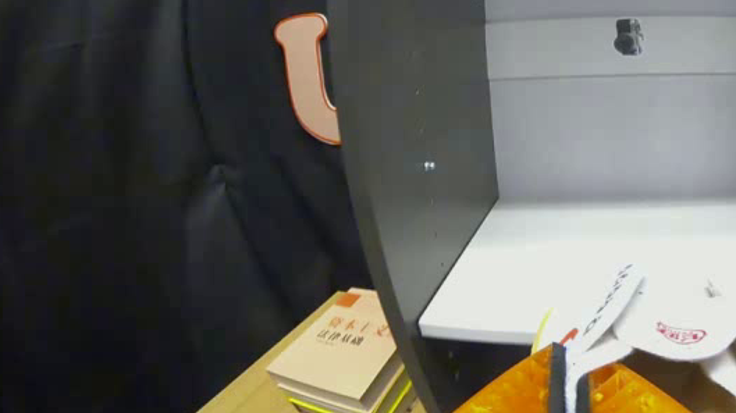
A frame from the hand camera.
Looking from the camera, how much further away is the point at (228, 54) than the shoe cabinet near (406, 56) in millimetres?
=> It's 676 millimetres deeper.
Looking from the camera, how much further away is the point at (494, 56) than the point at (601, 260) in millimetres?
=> It's 138 millimetres deeper.
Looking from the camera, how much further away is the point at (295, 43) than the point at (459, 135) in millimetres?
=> It's 482 millimetres deeper.
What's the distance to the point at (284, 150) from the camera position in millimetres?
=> It's 1004 millimetres away.
